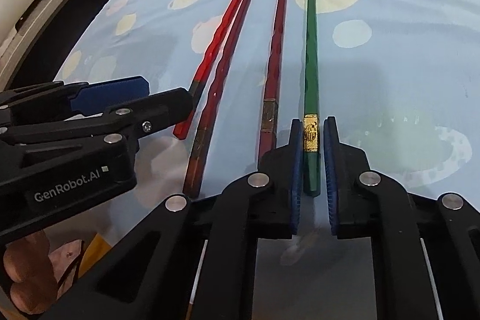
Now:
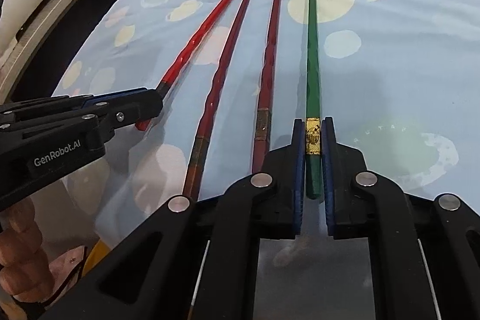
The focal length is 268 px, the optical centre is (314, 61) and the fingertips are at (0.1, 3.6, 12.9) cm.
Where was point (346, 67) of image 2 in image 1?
[355, 58]
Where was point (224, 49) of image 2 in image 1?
[228, 38]
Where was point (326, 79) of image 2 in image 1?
[328, 73]
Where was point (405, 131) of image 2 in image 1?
[418, 124]
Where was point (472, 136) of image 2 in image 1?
out of view
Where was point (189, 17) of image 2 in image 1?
[192, 5]
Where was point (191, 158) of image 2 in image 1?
[193, 150]
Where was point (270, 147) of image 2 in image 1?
[276, 140]
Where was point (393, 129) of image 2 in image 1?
[406, 121]
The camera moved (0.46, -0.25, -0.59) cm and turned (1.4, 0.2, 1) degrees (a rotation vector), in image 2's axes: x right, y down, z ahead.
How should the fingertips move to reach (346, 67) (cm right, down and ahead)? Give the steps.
Match in image 1: (355, 58)
Lens distortion: small
With the camera's turn undone = (355, 58) rotated by (-1.4, -0.2, -1) degrees = (354, 64)
Parallax in x = 354 - 346 = 8 px, too small to triangulate
Depth: about 16.0 cm
Right of the camera = (x - centre x) * depth / focal length = (346 - 314) * 16.0 / 268 = 1.9 cm
Down from the camera = (y - centre y) * depth / focal length = (67 - 61) * 16.0 / 268 = 0.4 cm
Offset = (right, down, depth) - fingertips = (1.9, 0.4, 16.0) - (0.1, 3.6, 12.9) = (1.8, -3.2, 3.1) cm
Between the fingers? no
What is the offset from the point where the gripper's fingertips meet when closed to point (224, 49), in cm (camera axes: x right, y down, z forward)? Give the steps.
Match in image 1: (228, 38)
Lens distortion: small
With the camera's turn undone = (228, 38) rotated by (-1.4, -0.2, -1) degrees = (227, 46)
Parallax in x = 227 - 224 = 3 px, too small to triangulate
Depth: about 19.5 cm
Right of the camera: about -6.9 cm
Down from the camera: about -0.9 cm
Offset = (right, down, depth) - fingertips = (-6.9, -0.9, 19.5) - (0.1, 3.6, 12.9) = (-7.0, -4.5, 6.6) cm
Between the fingers? no
